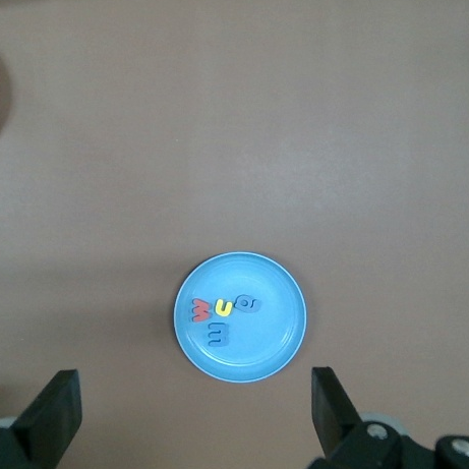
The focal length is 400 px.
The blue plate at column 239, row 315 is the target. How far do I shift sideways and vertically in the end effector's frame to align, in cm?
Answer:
right by 4.0, down by 12.2
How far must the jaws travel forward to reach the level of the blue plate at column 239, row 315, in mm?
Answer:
431
